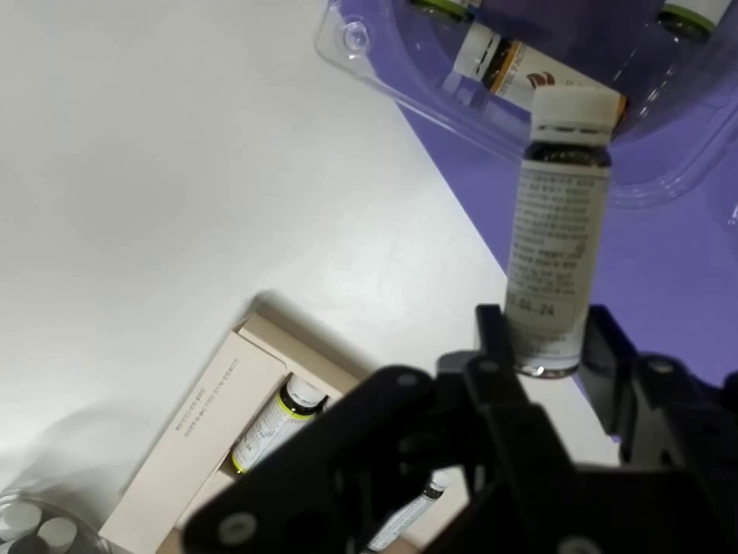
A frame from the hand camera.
Scanning sideways across the image, starting from which edge, right or left, would the bottle at 557,223 turn up sooner?
right
Would the cap at 573,113 be on the right or left hand side of a person looking over the camera's shoulder?
right
If the hand sits mid-frame, which side of it, right or left, has more room to spare because of the cap at 573,113?
left
